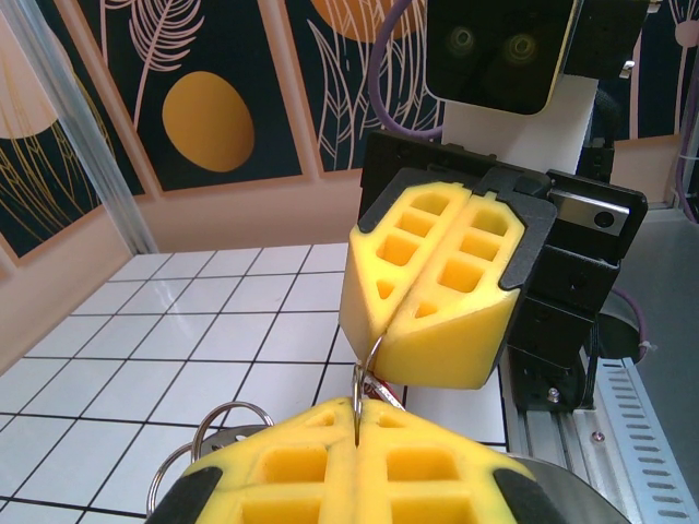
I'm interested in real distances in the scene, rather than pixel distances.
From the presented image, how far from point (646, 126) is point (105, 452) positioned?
83.7 centimetres

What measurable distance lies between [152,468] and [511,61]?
490mm

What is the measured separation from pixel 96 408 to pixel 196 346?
13.9 centimetres

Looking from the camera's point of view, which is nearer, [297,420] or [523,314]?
[297,420]

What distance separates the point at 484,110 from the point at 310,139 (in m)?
0.628

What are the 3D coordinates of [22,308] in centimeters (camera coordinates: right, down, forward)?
(-53.9, 7.3, 70.8)

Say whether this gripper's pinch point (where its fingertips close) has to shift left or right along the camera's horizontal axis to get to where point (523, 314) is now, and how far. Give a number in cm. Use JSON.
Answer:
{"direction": "right", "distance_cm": 6.6}

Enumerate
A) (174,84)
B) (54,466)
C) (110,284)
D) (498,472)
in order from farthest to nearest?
(110,284), (174,84), (54,466), (498,472)

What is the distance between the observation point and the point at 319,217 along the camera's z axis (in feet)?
2.730

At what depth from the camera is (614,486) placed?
1.137ft

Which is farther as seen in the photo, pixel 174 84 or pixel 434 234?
pixel 174 84

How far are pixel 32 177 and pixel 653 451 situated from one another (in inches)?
37.04

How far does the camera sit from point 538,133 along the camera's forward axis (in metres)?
0.155

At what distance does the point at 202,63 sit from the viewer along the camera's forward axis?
721mm

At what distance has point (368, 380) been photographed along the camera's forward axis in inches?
4.34

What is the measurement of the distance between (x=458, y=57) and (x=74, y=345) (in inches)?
28.47

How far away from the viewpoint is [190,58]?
721 mm

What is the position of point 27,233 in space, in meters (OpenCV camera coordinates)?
(-0.543, -0.053, 0.727)

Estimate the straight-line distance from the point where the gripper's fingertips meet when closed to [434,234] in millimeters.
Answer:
59

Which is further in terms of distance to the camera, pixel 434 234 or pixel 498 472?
pixel 434 234

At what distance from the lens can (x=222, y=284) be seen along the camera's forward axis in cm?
73.5

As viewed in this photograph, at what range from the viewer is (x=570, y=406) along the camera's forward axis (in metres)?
0.408

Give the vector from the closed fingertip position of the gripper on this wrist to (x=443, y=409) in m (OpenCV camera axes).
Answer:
(0.097, 0.115, 0.347)

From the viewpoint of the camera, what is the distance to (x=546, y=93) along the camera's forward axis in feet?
0.432

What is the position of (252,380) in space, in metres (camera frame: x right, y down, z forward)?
(-0.116, 0.142, 0.528)

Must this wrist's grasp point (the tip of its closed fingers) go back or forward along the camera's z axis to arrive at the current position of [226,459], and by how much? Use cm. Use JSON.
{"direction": "back", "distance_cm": 2.7}

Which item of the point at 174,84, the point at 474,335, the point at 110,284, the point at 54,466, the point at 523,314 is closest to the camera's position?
the point at 474,335
